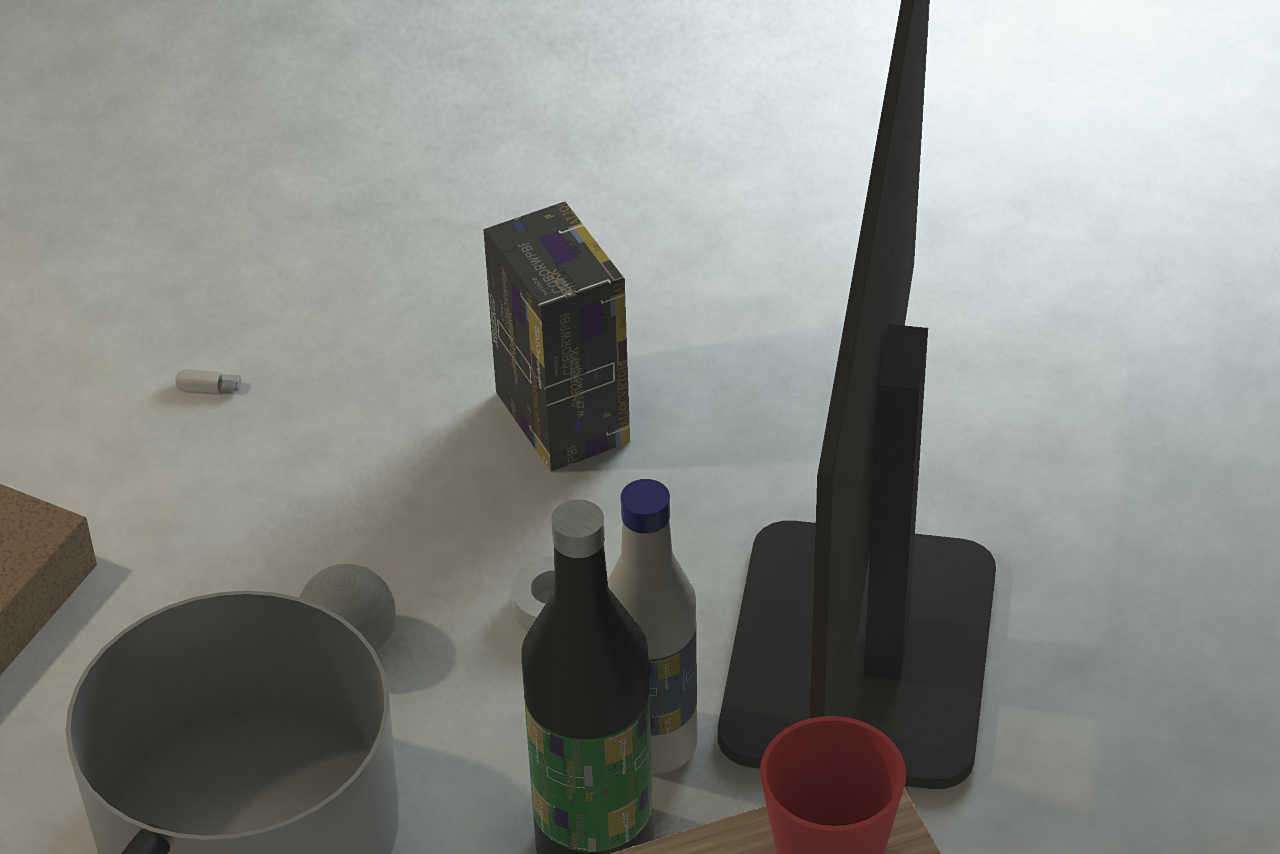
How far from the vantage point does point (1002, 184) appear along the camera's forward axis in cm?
232.7

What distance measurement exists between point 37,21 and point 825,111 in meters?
0.687

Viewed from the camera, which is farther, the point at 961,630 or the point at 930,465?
the point at 930,465

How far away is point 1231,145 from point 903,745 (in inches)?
27.40

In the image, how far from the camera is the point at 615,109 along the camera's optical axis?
240.6 centimetres

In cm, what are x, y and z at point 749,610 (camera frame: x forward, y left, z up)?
(199.5, -7.5, -12.6)

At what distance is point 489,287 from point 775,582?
0.983 feet

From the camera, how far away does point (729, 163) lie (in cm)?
235.3

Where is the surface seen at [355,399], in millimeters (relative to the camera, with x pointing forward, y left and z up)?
(2167, 212, 20)

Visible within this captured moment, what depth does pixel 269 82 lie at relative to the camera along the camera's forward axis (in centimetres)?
244.2

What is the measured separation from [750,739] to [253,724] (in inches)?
13.04

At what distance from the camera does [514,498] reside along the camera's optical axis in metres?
2.090

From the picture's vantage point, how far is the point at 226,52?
2473 mm

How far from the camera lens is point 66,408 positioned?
85.29 inches

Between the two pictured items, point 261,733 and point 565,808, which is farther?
point 261,733

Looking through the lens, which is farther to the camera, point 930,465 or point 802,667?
point 930,465

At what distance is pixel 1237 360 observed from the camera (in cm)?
217.6
